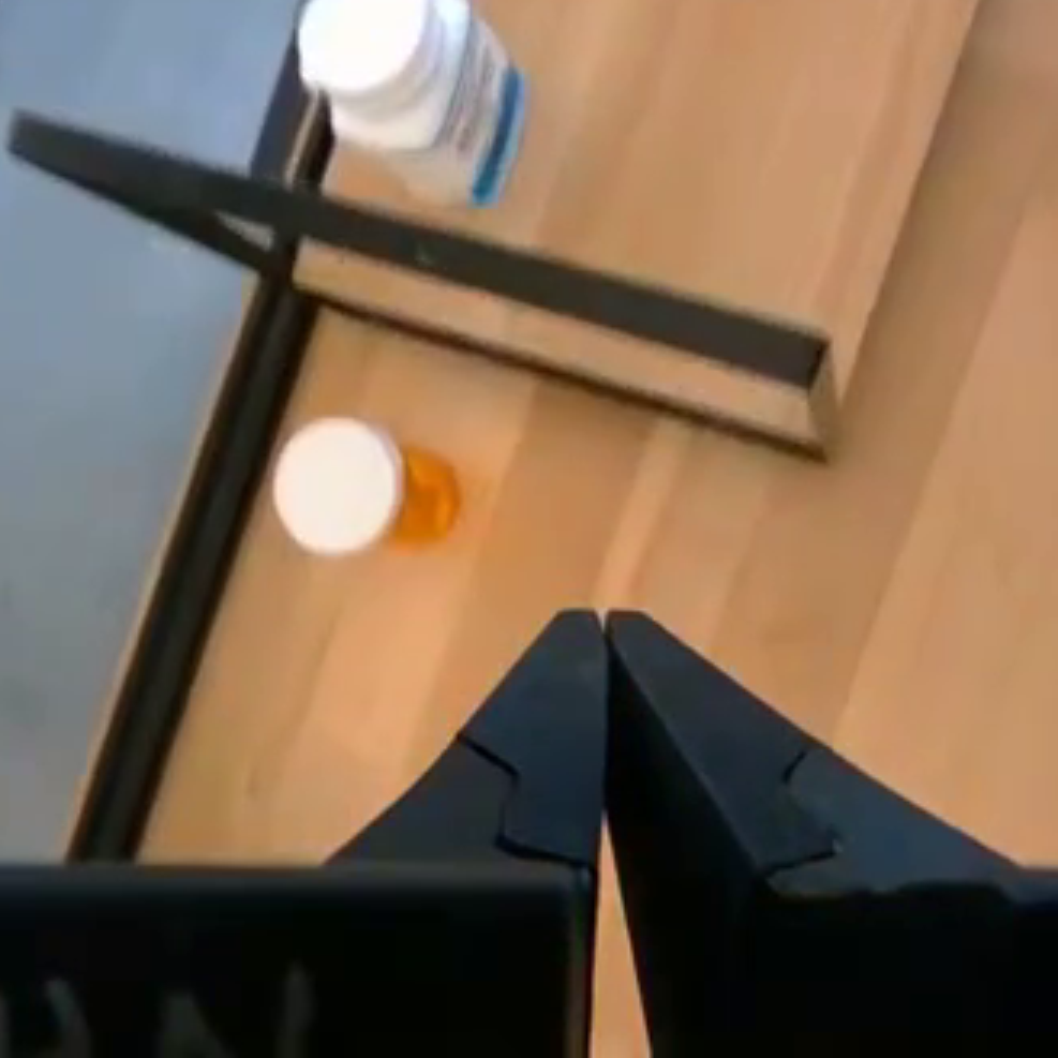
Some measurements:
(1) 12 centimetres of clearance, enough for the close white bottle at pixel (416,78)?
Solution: yes
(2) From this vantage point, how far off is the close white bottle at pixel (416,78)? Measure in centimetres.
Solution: 28.0 centimetres
